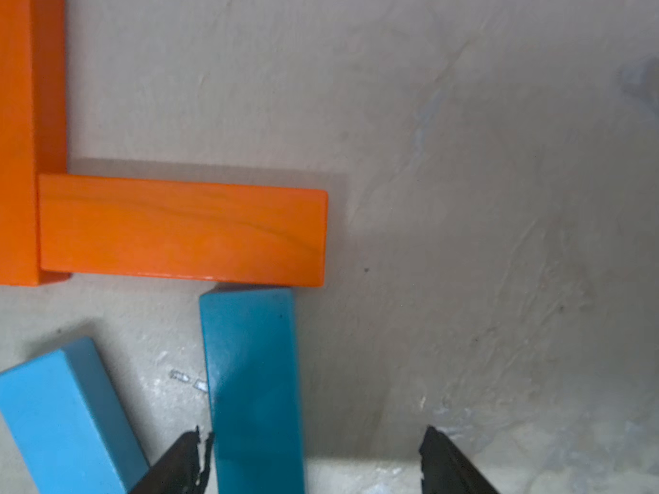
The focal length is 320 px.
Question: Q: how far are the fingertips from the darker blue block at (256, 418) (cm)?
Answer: Around 2.3 centimetres.

